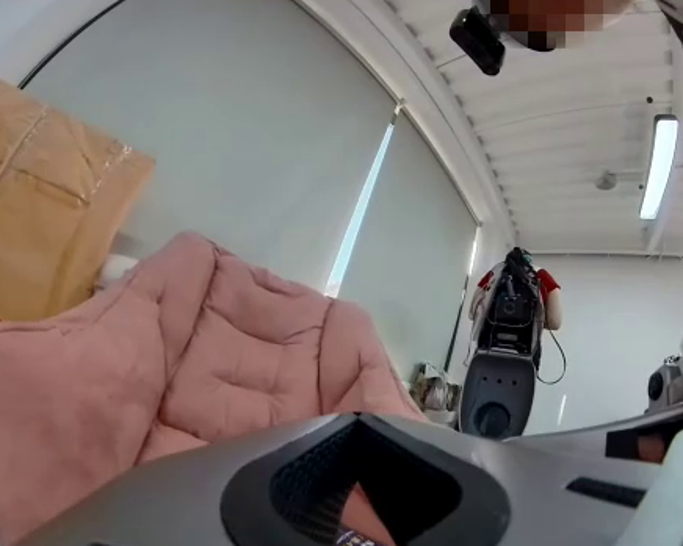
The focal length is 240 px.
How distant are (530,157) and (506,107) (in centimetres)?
62.2

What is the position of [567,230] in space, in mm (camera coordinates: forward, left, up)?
(2407, -3001, 659)

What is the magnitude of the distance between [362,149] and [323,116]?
1.022ft

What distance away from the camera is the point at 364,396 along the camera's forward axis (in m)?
0.457

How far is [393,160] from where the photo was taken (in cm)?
159.2

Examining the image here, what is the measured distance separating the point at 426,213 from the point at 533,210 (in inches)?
72.42

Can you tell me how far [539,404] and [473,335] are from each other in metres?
2.331

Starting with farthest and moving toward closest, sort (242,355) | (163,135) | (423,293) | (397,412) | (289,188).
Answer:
(423,293) → (289,188) → (163,135) → (242,355) → (397,412)

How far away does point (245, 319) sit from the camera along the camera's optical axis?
0.580 meters

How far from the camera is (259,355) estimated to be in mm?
549

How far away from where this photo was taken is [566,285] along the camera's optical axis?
2.397m

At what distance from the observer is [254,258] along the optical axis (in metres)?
0.979

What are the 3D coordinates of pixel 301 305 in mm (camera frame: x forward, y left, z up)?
(686, 118, -96)

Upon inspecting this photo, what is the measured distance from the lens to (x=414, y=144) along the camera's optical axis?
5.807 ft

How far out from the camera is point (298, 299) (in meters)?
0.688

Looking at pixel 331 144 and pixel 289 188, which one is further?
pixel 331 144

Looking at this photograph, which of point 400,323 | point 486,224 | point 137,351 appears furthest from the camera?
point 486,224

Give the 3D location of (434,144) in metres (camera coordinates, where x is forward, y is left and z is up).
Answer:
(1.912, -0.806, 1.161)

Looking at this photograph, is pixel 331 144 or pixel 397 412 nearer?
pixel 397 412

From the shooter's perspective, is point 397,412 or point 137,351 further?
point 397,412

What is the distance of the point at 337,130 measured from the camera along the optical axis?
127.8 cm

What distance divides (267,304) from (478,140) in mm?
2504

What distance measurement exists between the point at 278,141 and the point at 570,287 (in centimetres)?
363.3
